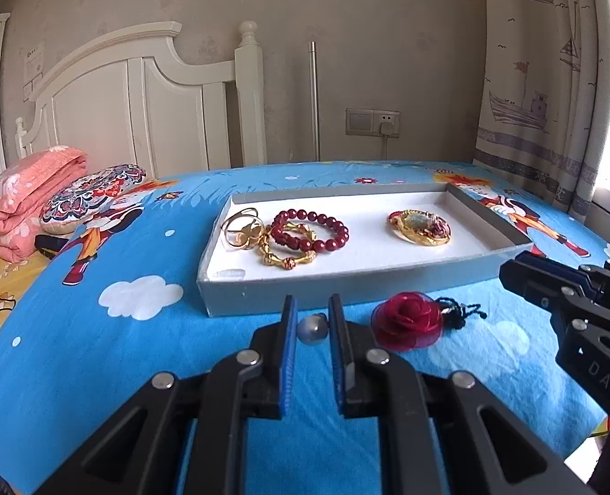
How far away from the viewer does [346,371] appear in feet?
0.234

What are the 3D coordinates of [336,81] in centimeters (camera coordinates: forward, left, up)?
(76.5, -9.7, 52.4)

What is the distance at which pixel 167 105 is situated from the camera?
793mm

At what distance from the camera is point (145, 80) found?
74.6 cm

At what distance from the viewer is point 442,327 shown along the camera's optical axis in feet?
0.567

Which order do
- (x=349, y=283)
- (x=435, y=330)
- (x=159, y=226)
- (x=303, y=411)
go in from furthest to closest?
(x=159, y=226) → (x=349, y=283) → (x=435, y=330) → (x=303, y=411)

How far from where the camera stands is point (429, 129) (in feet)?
2.650

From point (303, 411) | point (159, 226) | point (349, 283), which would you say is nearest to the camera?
point (303, 411)

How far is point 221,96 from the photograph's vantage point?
77.4 centimetres

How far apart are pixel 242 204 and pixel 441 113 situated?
79.7 centimetres

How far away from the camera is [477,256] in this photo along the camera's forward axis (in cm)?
19.2

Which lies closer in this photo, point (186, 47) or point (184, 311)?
point (184, 311)

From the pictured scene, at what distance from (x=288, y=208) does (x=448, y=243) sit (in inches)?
7.26

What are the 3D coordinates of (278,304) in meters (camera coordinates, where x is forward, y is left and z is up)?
(0.191, 0.019, -0.039)

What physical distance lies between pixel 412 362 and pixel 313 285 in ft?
0.270

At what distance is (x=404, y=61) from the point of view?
0.705 meters

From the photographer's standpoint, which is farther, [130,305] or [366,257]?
[366,257]

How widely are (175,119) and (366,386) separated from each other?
3.287 feet

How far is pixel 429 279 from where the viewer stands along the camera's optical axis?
19.7cm

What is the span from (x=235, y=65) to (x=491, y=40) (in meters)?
0.744

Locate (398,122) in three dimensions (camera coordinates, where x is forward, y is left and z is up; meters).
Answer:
(0.809, -0.305, 0.407)

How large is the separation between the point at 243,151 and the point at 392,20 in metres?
0.660

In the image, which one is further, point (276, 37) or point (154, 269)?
point (276, 37)
